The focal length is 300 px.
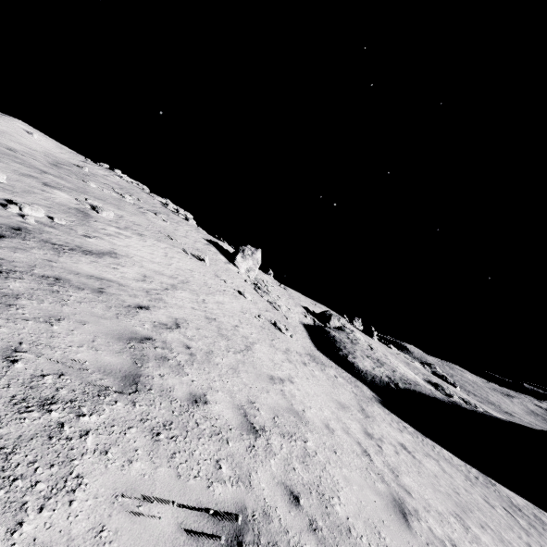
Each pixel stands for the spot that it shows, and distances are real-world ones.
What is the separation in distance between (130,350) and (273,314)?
19018 mm

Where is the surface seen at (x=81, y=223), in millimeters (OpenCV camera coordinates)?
(-9013, -2331, 13743)

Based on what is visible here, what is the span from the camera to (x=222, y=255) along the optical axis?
1221 inches

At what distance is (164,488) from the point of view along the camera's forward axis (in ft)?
9.51

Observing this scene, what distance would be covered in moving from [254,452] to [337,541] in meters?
1.46

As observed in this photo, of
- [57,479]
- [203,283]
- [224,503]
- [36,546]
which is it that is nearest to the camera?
[36,546]

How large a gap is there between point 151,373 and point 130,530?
9.07ft

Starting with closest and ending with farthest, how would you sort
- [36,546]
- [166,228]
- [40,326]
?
1. [36,546]
2. [40,326]
3. [166,228]

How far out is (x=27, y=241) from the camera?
8441 mm

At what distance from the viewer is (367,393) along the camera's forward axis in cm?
1909

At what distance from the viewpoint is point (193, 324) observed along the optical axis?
9.43 metres

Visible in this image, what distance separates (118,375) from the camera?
14.1 ft

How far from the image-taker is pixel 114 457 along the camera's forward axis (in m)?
2.90

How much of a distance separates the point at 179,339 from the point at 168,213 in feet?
100

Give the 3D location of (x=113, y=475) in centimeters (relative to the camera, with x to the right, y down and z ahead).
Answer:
(-149, 188, 271)

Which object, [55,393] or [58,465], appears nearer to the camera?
[58,465]

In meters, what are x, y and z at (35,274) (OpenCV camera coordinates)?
(-5.20, 0.03, 6.36)

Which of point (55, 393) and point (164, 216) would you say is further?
point (164, 216)

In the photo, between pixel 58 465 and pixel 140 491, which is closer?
pixel 58 465

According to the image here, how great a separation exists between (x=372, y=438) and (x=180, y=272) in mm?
12168

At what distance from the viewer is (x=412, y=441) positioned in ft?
43.8

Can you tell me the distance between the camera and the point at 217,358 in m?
7.54

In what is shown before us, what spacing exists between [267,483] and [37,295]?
5075 millimetres
